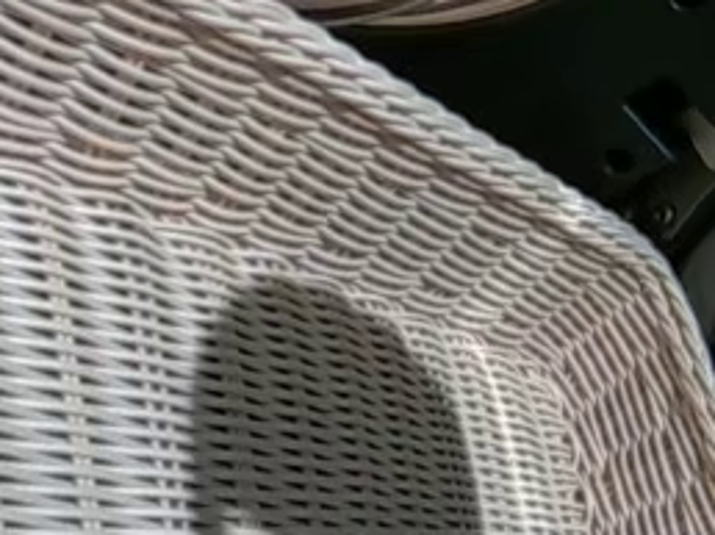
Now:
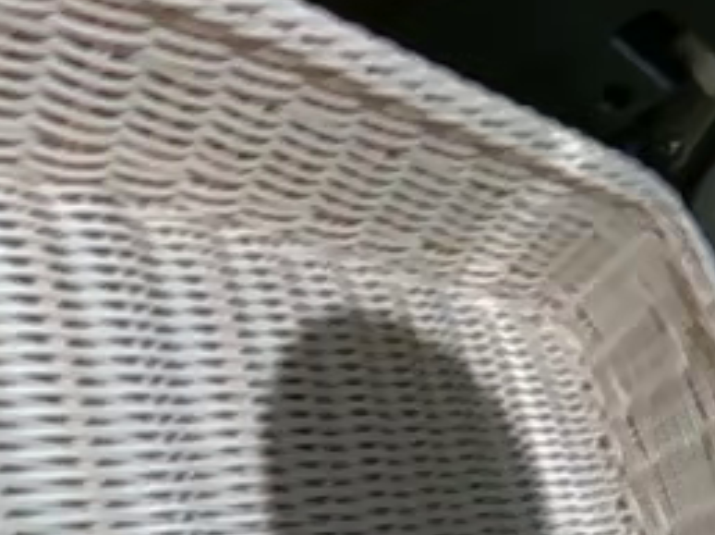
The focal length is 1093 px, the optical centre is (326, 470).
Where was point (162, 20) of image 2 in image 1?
[197, 37]
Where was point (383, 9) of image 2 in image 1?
[403, 54]
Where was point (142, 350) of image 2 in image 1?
[145, 356]
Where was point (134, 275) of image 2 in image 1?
[144, 283]
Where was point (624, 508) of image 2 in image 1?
out of view
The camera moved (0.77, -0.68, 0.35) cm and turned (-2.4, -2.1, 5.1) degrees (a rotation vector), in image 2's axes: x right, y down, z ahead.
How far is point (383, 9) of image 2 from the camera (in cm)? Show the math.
Match in image 1: (403, 54)
Lens distortion: small
Without the rotation = (403, 54) rotated by (2.4, 2.1, -5.1) degrees = (405, -8)
Disparity in x = 405 - 383 = 22 px
Pixels from centre = 405 - 326 = 79 px
Depth = (focal length · move right - pixels from centre · move ahead) / disparity = (1093 · 0.77 - 79 · 0.35) / 22 = (841.61 - 27.65) / 22 = 813.96 / 22 = 37.0 cm
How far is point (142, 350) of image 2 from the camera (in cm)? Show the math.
Match in image 1: (145, 356)
Lens distortion: small
Without the rotation = (145, 356) rotated by (2.4, 2.1, -5.1) degrees = (174, 325)
Disparity in x = 174 - 142 = 32 px
Pixels from centre = 174 - 326 = -152 px
Depth = (focal length · move right - pixels from centre · move ahead) / disparity = (1093 · 0.77 - (-152) · 0.35) / 32 = (841.61 - (-53.2)) / 32 = 894.81 / 32 = 28.0 cm
